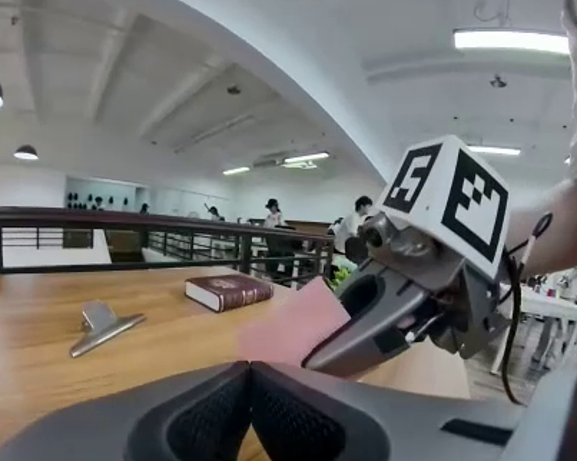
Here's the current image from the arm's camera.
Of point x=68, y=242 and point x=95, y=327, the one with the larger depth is point x=68, y=242.
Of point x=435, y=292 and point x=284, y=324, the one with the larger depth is point x=284, y=324.
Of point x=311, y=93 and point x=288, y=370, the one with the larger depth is point x=311, y=93.
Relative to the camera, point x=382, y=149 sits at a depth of 356.1 cm.
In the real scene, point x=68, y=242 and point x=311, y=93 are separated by 560.8 cm, point to point.
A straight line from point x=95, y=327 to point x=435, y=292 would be 43.4 cm long.
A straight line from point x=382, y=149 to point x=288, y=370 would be 408.7 cm long.
